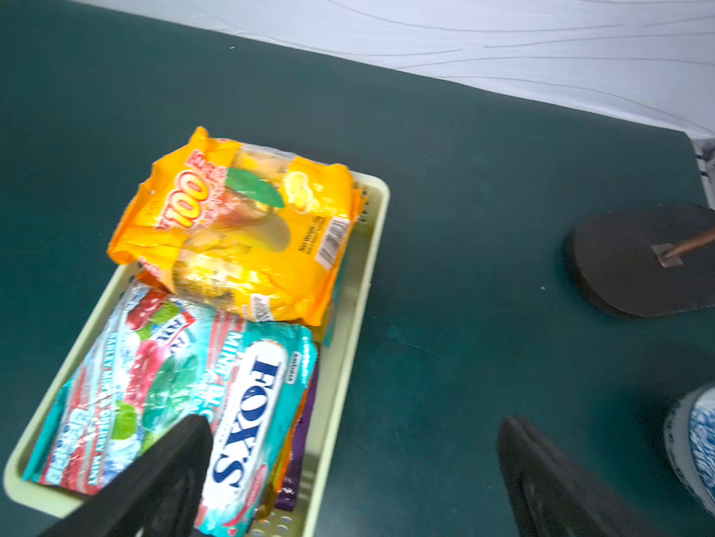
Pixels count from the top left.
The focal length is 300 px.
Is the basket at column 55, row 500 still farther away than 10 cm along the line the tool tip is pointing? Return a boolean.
False
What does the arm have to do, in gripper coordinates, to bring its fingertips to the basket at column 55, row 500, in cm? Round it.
left: 20, down: 13, forward: 5
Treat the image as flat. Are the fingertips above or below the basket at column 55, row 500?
Above
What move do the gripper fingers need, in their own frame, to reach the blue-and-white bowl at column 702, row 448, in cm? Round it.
right: 30, down: 16, forward: 10
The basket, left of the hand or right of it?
left
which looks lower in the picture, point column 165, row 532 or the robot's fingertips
Point column 165, row 532
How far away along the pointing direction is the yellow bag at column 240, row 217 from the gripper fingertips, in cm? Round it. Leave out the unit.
17
